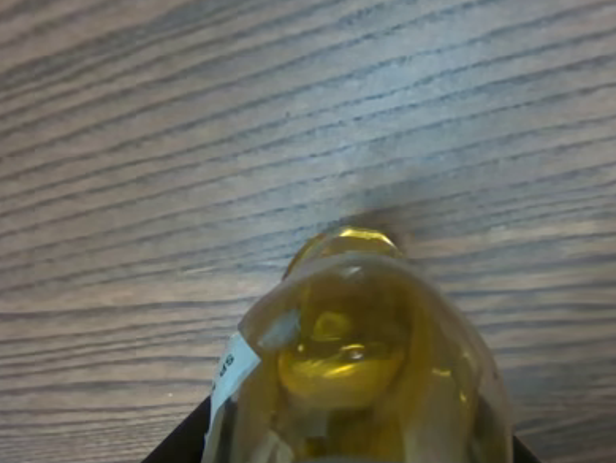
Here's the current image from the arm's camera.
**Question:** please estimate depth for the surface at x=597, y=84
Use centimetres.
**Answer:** Approx. 17.5 cm

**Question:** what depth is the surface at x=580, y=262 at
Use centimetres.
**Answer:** Approx. 17.9 cm

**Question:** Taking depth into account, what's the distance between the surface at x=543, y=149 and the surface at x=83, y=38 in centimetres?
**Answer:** Approx. 17.9 cm

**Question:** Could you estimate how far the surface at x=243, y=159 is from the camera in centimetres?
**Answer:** Approx. 19.7 cm

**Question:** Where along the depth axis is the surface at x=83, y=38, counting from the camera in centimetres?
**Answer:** Approx. 20.5 cm

